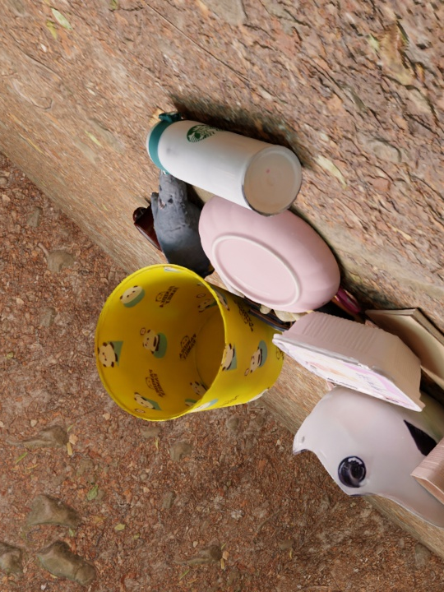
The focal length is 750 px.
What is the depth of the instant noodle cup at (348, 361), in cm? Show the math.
Opposite edges: (273, 335), (420, 386)
True size parallel to the image plane ≈ 19.0 cm
Size in pixels = √((420 - 273)² + (386 - 335)²) = 156 px
Depth = focal length × true size / size in pixels = 750 × 19.0 / 156 = 91.3 cm
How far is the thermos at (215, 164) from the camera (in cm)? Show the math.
Opposite edges: (147, 137), (300, 188)
True size parallel to the image plane ≈ 16.7 cm
Size in pixels = √((300 - 147)² + (188 - 137)²) = 161 px
Depth = focal length × true size / size in pixels = 750 × 16.7 / 161 = 77.8 cm
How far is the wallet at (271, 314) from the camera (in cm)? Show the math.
Opposite edges: (242, 299), (289, 327)
True size parallel to the image plane ≈ 8.7 cm
Size in pixels = √((289 - 242)² + (327 - 299)²) = 55 px
Depth = focal length × true size / size in pixels = 750 × 8.7 / 55 = 118.6 cm
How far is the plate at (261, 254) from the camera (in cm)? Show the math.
Opposite edges: (201, 244), (340, 271)
True size parallel to the image plane ≈ 17.0 cm
Size in pixels = √((340 - 201)² + (271 - 244)²) = 142 px
Depth = focal length × true size / size in pixels = 750 × 17.0 / 142 = 89.8 cm
